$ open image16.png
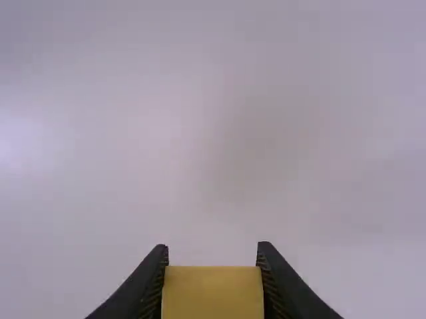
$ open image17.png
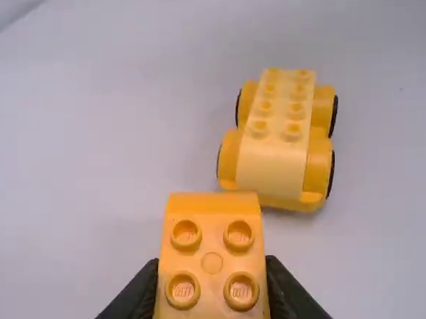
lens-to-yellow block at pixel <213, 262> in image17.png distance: 8.3 centimeters
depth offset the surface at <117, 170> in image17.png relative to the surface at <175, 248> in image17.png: 11.0 centimeters
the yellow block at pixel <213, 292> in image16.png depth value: 8.0 centimeters
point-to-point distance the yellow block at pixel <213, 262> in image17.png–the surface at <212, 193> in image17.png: 2.6 centimeters
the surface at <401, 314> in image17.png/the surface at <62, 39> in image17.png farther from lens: the surface at <62, 39> in image17.png
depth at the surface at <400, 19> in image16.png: 14.7 centimeters
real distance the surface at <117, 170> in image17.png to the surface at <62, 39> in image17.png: 25.9 centimeters
